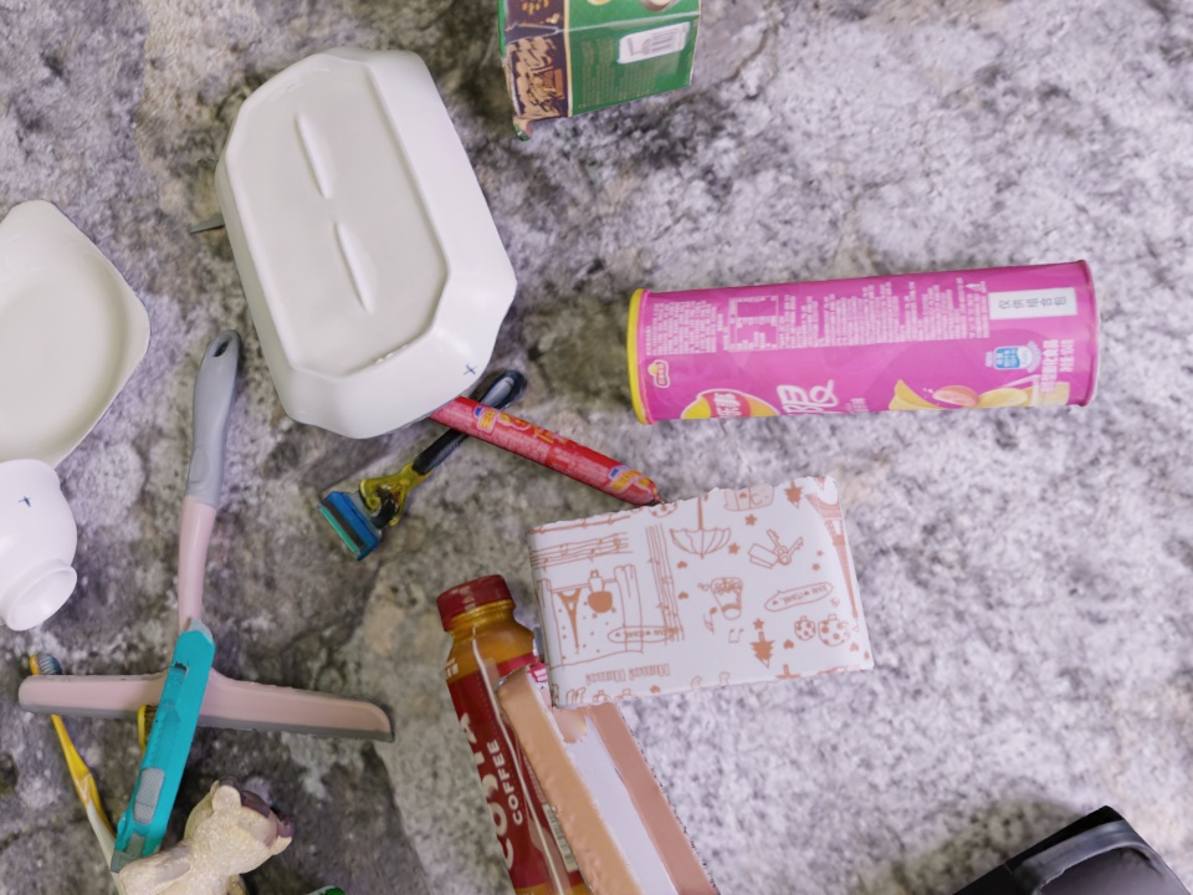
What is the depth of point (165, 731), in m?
0.654
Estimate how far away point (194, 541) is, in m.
0.673
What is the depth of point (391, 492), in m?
0.650
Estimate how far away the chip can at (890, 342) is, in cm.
56.7
